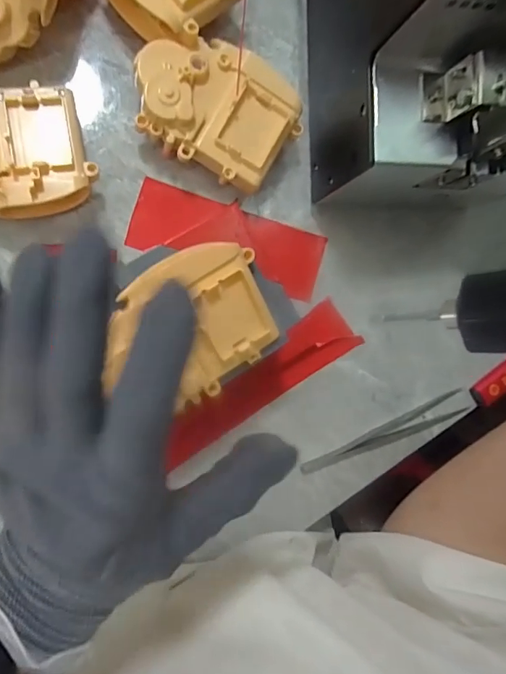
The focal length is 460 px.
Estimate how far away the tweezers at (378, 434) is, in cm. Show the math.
Opposite edges: (301, 471), (462, 391)
True span parallel to the image plane ~ 13.0 cm
Span in pixels = sqrt((462 - 301)**2 + (471 - 391)**2) = 180 px
Distance = focal length * true span / span in pixels = 460 * 13.0 / 180 = 33.2 cm
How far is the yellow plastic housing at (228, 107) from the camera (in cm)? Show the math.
Opposite edges: (139, 50), (279, 152)
True span parallel to the image plane ~ 10.8 cm
Span in pixels = sqrt((279 - 139)**2 + (152 - 50)**2) = 173 px
Distance = focal length * true span / span in pixels = 460 * 10.8 / 173 = 28.7 cm
